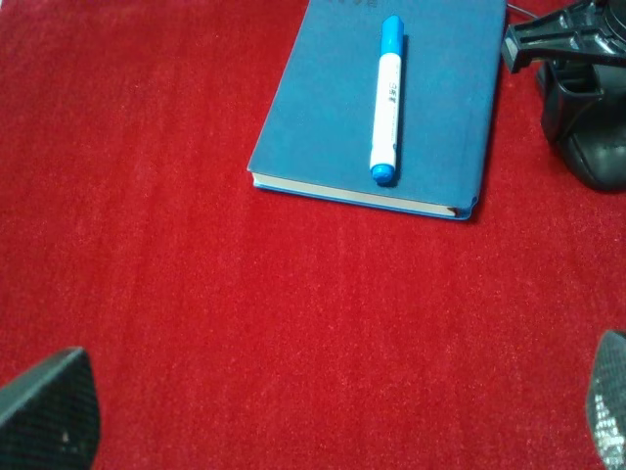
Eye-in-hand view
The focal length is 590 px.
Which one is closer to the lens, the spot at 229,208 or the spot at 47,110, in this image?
spot at 229,208
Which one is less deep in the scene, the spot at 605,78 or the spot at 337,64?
spot at 605,78
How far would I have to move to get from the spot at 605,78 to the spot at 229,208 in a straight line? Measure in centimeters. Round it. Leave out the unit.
26
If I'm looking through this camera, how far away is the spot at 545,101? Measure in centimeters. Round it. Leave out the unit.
39
